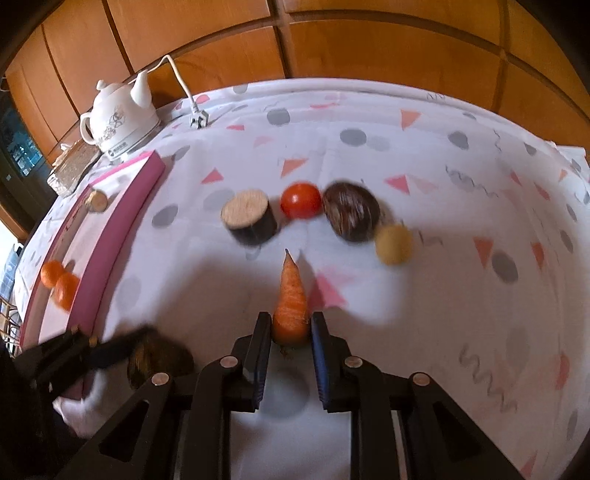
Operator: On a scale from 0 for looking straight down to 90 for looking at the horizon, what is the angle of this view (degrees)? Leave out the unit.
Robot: 37
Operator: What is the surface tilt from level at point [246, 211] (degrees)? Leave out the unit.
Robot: 6
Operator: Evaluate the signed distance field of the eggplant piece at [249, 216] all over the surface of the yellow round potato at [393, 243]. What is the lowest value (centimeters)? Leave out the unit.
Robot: 7
